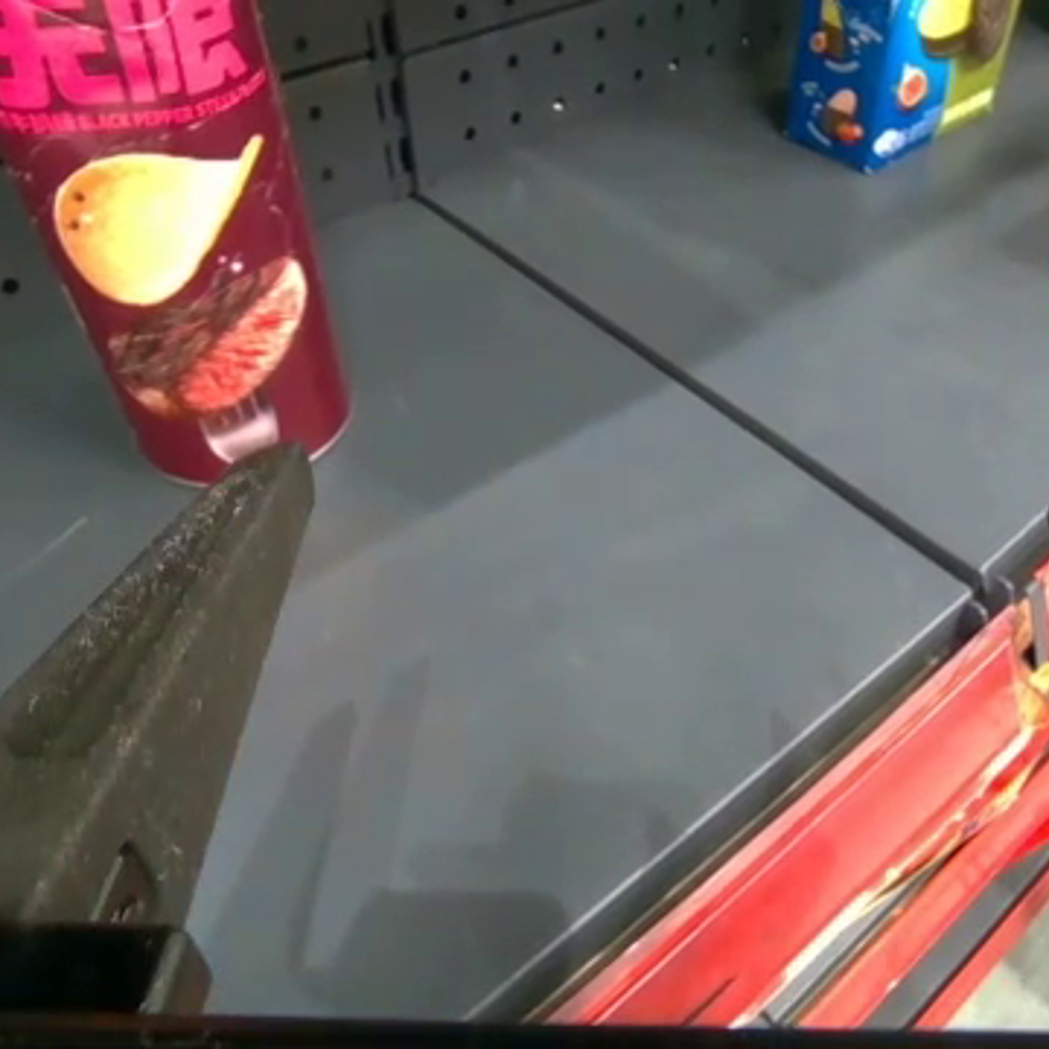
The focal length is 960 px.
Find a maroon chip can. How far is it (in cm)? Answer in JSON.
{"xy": [123, 85], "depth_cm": 17.5}
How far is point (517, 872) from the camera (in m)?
0.17
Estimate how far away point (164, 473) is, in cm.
24.7
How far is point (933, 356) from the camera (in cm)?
28.0
